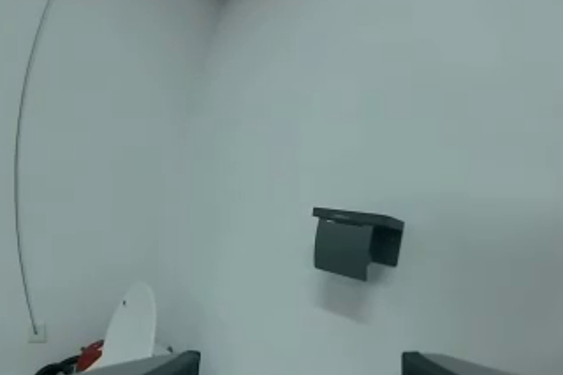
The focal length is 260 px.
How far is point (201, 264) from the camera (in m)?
1.03
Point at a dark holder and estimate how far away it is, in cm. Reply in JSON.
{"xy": [352, 242], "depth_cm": 51.5}
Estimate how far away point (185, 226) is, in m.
1.16
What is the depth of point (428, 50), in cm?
55.6
